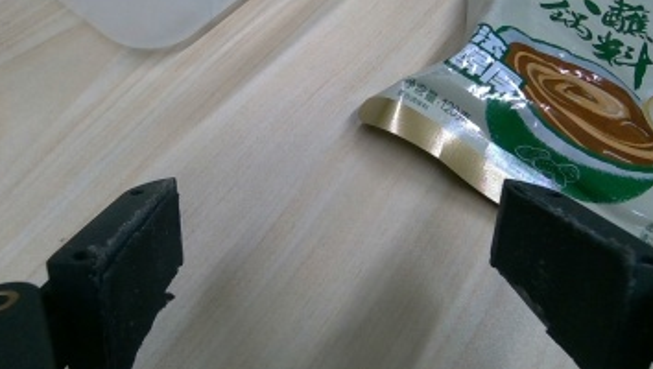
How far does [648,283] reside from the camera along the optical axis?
0.212 feet

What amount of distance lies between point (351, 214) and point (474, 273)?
0.041 metres

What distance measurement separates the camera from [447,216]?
13.1cm

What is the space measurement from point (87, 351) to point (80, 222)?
69mm

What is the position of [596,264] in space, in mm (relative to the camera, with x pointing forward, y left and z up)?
(70, -45, -13)

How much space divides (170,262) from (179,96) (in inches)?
3.04

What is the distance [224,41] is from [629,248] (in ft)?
0.465

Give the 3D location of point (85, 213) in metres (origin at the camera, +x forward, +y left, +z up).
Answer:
(0.121, 0.075, -0.009)

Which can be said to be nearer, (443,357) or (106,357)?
(106,357)

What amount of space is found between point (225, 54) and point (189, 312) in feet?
0.314

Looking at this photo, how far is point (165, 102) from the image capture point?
5.53 inches

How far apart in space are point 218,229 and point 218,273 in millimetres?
14

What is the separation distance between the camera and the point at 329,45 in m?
0.158

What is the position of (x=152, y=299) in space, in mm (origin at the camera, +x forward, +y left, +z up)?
(77, 34, -23)

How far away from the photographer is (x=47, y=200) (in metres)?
0.121

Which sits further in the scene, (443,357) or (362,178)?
(362,178)

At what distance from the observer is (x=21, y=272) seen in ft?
0.366

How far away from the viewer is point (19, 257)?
113mm

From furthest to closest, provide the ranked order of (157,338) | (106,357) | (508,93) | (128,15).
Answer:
1. (128,15)
2. (508,93)
3. (157,338)
4. (106,357)

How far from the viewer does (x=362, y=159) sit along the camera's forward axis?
0.452 ft

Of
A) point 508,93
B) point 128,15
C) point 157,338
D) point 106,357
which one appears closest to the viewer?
point 106,357

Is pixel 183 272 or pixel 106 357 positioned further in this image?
pixel 183 272

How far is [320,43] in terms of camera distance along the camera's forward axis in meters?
0.159
